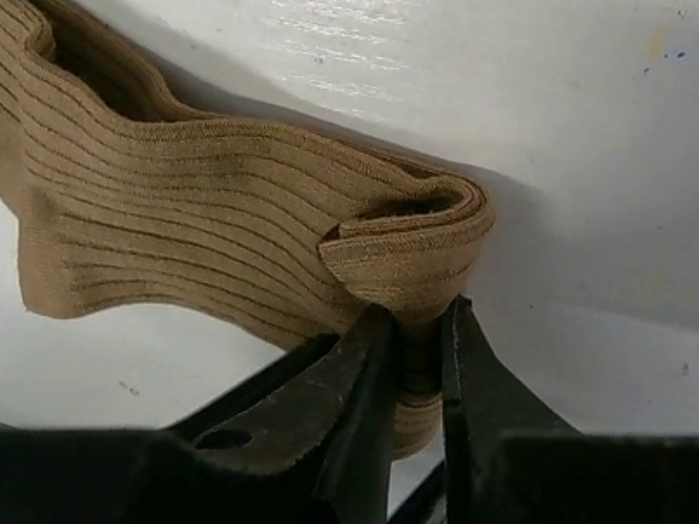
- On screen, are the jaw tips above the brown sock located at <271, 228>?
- no
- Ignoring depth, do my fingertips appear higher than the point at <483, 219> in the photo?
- no
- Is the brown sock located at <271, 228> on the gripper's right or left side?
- left
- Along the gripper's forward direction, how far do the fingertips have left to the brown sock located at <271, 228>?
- 2.1 cm
